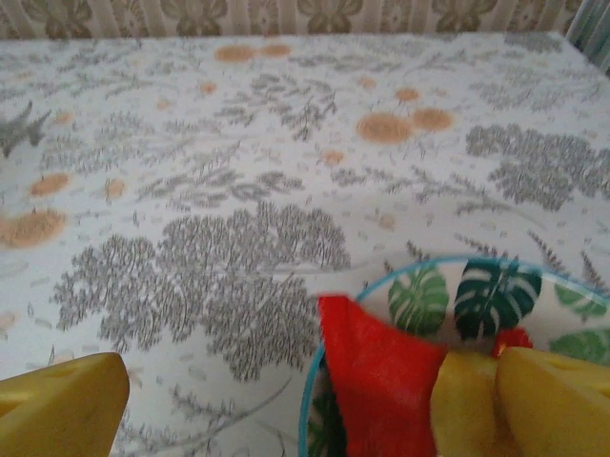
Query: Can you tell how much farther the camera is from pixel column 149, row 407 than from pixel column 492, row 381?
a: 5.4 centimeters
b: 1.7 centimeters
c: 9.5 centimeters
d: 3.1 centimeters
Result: a
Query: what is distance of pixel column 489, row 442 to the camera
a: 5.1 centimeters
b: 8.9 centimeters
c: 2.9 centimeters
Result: b
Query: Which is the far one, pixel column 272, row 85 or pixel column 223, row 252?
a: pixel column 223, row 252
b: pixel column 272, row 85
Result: b
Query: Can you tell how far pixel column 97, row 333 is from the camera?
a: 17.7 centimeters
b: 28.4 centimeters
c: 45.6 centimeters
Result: a
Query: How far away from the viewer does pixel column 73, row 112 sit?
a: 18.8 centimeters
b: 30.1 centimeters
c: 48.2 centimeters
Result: b
